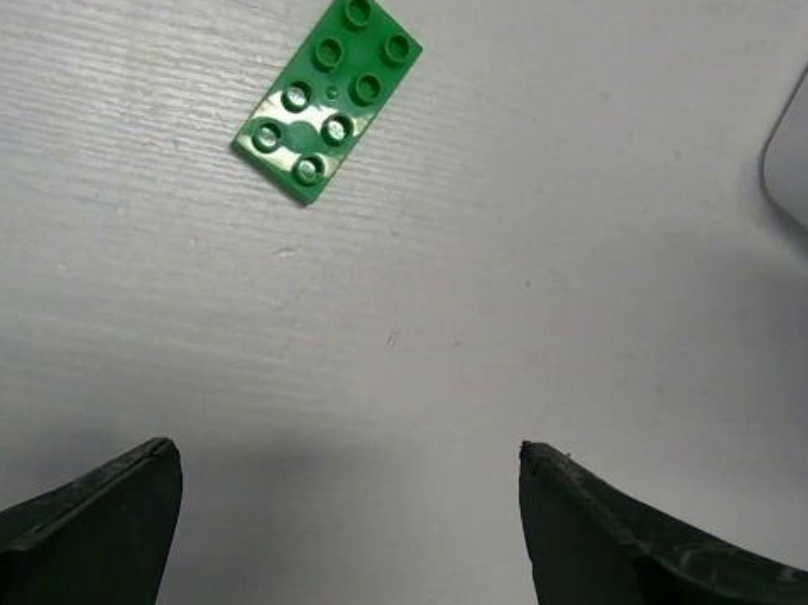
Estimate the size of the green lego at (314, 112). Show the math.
Physical size ≈ 6.4 cm
Edges: (270, 175), (386, 13)
Apparent size = √((386 − 270)² + (175 − 13)²) = 199 px
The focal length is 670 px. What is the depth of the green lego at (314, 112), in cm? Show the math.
Depth = focal length × physical size / apparent size = 670 × 6.4 / 199 = 21.5 cm
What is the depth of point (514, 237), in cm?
24.9
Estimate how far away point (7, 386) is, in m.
0.207
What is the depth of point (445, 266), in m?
0.243
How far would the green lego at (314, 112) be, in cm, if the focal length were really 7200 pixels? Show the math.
Depth = focal length × physical size / apparent size = 7200 × 6.4 / 199 = 231.6 cm
